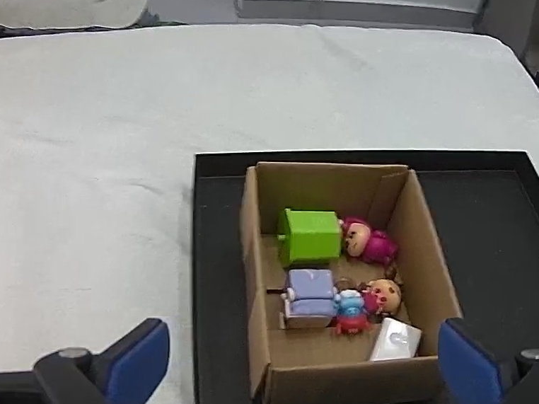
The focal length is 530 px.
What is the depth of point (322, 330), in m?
0.47
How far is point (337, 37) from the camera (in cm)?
86.1
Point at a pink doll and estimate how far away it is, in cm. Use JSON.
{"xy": [369, 243], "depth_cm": 51.8}
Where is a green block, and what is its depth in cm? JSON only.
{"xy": [310, 235], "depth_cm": 48.9}
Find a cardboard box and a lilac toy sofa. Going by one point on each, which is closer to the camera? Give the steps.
Cardboard box: pixel (341, 370), depth ≈ 36.9 cm
Lilac toy sofa: pixel (309, 292), depth ≈ 45.4 cm
Comparison: 36.9 < 45.4
Closer: cardboard box
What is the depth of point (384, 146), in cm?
69.1
